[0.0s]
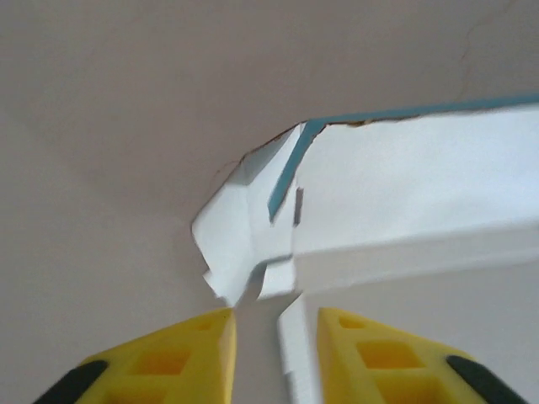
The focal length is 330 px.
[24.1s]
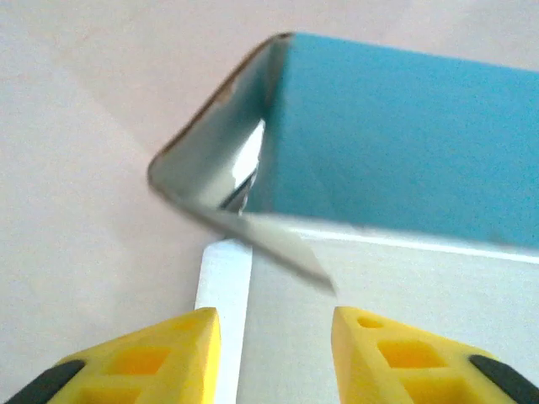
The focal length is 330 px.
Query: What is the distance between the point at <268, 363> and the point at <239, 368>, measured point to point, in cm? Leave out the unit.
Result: 1.4
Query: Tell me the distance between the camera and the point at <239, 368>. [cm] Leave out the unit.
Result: 15.2
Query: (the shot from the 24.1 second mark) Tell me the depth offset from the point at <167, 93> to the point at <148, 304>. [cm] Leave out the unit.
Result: -3.2
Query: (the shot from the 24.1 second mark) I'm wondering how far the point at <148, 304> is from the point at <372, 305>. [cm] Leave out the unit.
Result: 11.0
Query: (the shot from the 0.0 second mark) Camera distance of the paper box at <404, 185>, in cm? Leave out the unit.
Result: 23.7
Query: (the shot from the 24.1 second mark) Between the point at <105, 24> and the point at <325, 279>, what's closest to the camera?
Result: point at <325, 279>
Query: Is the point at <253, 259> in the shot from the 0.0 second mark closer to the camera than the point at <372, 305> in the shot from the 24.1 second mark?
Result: no
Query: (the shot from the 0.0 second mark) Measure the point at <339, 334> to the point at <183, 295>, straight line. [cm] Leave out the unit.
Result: 17.8
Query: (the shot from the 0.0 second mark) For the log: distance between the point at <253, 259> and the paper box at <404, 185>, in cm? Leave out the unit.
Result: 12.0
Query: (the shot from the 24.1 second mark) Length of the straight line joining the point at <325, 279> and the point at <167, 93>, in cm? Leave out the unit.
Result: 13.3
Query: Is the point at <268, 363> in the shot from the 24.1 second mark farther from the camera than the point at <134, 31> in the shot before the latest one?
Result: no
